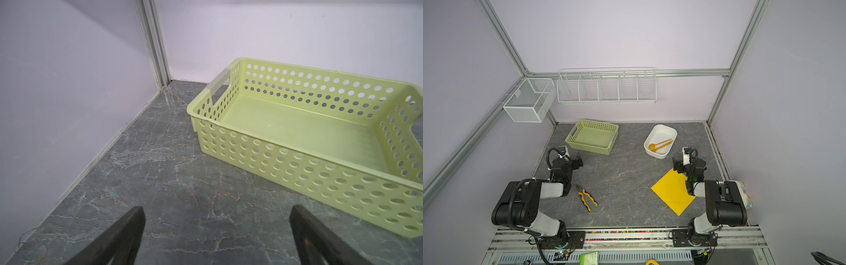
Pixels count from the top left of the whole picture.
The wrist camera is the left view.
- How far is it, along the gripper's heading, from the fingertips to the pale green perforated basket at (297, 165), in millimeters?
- The pale green perforated basket at (297, 165) is 72 mm ahead.
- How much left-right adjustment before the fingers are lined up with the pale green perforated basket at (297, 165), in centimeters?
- It comes to 9.6 cm to the right.
